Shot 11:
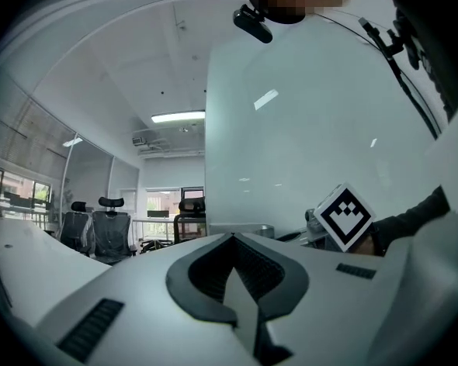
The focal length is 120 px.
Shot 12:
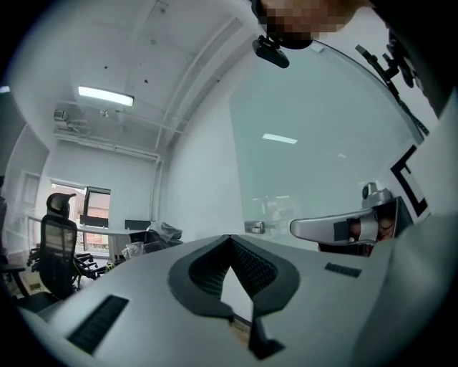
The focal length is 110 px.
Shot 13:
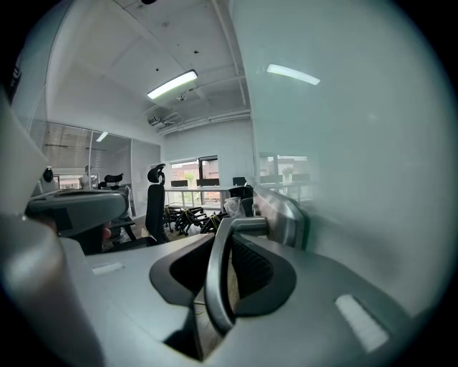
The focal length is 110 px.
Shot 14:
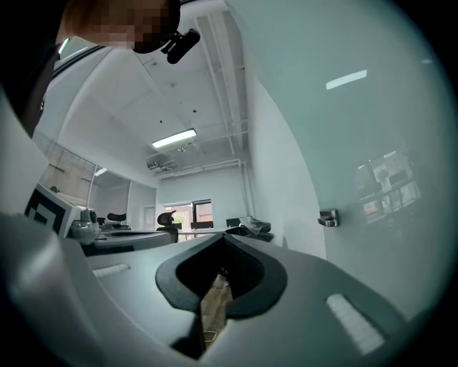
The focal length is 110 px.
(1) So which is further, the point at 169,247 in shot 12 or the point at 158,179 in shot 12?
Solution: The point at 158,179 in shot 12
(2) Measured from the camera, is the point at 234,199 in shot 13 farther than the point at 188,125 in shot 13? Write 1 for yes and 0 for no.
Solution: 0
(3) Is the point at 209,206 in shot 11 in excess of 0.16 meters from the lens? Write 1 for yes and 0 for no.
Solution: 1
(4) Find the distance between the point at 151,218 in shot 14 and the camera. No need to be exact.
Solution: ~3.70 meters
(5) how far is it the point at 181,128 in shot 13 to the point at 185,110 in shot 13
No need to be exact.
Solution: ~0.76 meters
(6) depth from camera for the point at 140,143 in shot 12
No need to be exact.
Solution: ~2.80 meters
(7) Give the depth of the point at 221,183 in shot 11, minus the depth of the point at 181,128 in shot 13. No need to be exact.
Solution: -3.19 meters
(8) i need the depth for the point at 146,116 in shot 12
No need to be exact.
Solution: ~2.32 meters
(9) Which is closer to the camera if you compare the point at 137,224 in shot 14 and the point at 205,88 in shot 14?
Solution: The point at 205,88 in shot 14
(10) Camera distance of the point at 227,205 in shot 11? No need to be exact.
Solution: ~0.37 meters
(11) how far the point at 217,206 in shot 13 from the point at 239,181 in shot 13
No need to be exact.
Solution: ~1.23 meters
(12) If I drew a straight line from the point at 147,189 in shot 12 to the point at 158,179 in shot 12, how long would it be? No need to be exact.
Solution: ~0.47 meters
